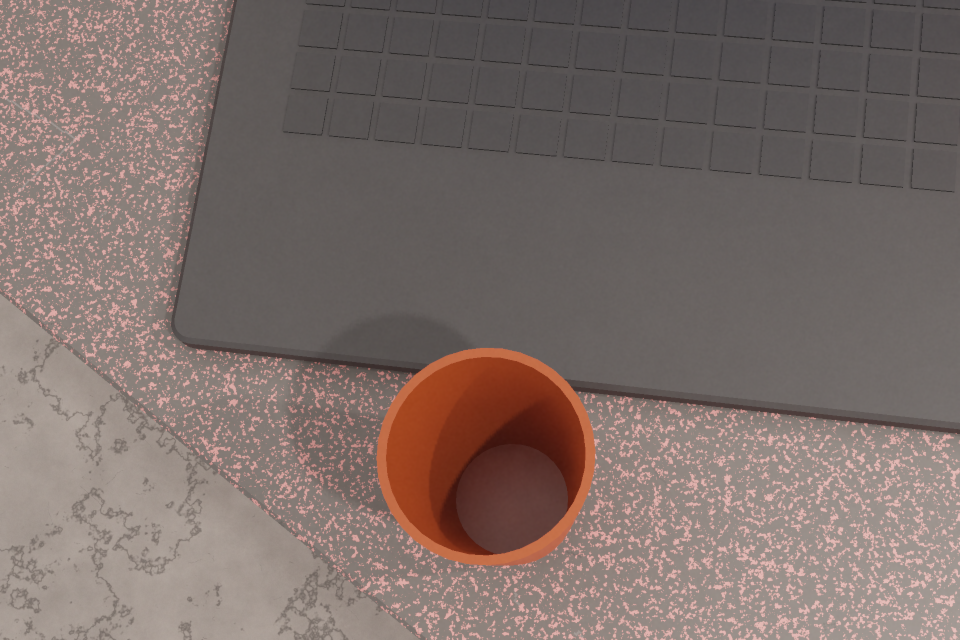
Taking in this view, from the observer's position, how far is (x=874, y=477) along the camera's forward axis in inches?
21.49

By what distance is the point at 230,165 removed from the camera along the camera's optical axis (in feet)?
1.949

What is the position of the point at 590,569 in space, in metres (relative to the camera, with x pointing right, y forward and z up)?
(0.041, 0.548, -0.093)

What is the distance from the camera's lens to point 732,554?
1.785ft

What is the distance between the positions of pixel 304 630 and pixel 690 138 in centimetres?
80.5

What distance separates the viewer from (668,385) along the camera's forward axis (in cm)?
55.1

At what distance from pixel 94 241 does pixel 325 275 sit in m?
0.102

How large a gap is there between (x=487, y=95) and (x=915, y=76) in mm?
167

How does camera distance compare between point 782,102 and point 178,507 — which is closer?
point 782,102

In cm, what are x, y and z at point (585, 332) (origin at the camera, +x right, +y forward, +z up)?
(4.0, 56.0, -0.5)

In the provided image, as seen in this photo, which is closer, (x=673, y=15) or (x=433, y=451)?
(x=433, y=451)

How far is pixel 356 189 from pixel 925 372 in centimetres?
22.8

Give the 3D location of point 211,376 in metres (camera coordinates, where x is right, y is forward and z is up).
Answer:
(-0.106, 0.584, -0.022)

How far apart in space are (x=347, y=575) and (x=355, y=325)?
9.5 cm

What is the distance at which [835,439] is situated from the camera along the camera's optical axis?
0.551 m

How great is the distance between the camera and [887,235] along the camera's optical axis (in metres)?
0.557

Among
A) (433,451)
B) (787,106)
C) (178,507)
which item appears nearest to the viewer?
(433,451)

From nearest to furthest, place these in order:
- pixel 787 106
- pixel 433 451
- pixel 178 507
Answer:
pixel 433 451, pixel 787 106, pixel 178 507

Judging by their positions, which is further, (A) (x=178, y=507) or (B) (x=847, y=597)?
(A) (x=178, y=507)

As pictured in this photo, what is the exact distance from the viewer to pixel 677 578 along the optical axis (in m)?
0.544

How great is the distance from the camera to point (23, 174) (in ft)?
2.022

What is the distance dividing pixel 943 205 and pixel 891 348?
0.060 meters

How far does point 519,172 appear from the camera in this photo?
0.580 meters
